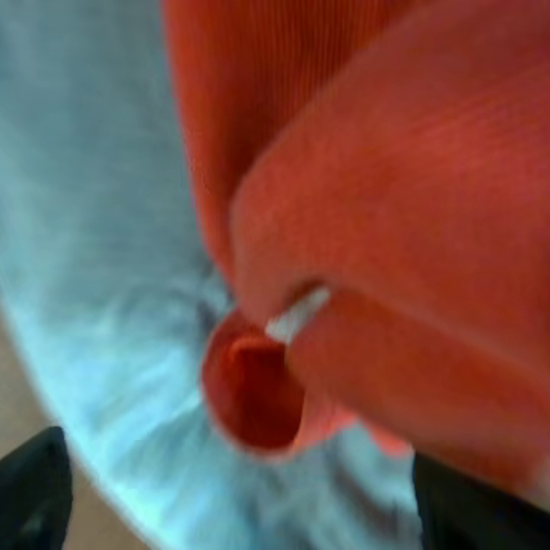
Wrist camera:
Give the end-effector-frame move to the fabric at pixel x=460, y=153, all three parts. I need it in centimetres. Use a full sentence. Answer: Relative to the gripper's fingertips, the fabric at pixel x=460, y=153 is positioned 3 centimetres right, 6 centimetres up and 1 centimetre back.
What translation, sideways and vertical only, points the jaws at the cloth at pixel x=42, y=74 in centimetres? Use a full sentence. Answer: Depth aside, aligning with the cloth at pixel x=42, y=74 needs a move of 4 centimetres left and 7 centimetres up.
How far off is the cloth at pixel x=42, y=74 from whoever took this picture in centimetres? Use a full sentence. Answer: From the look of it, the cloth at pixel x=42, y=74 is 10 centimetres from the camera.
